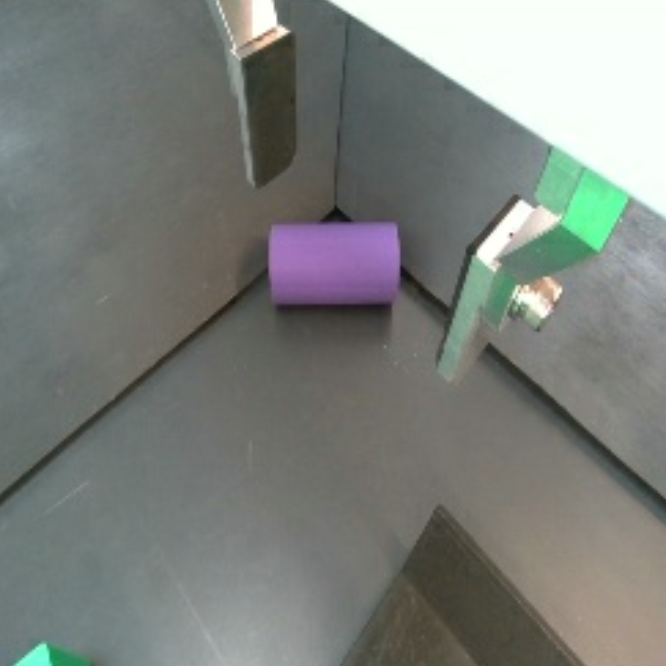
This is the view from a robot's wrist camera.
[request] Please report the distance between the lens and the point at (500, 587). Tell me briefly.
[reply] I'd say 230 millimetres.
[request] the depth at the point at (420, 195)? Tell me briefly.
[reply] It's about 366 millimetres away.
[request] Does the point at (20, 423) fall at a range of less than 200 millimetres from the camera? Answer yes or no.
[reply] no
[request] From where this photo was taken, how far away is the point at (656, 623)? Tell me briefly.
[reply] About 257 millimetres from the camera.
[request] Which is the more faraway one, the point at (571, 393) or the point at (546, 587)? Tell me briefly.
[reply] It's the point at (571, 393).
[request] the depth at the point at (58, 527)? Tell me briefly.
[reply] It's 274 millimetres away.
